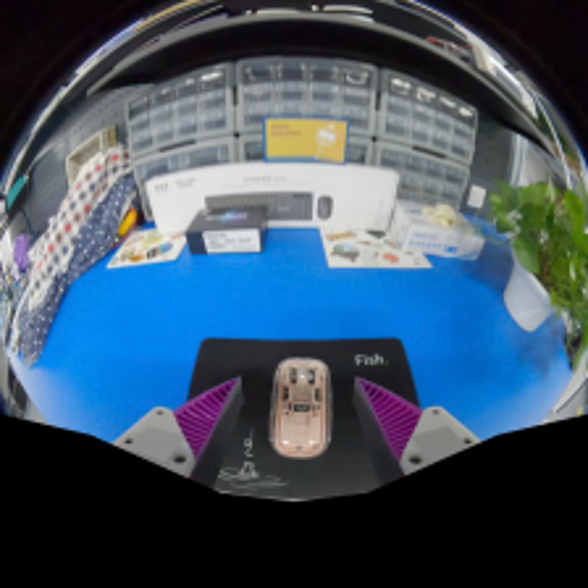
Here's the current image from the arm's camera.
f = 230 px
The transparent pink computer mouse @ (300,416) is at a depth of 19.0 cm.
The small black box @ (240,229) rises 5.6 cm from the table.
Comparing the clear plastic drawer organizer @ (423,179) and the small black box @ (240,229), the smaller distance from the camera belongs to the small black box.
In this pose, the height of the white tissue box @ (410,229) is 7.1 cm.
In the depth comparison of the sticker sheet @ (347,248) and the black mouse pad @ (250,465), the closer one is the black mouse pad.
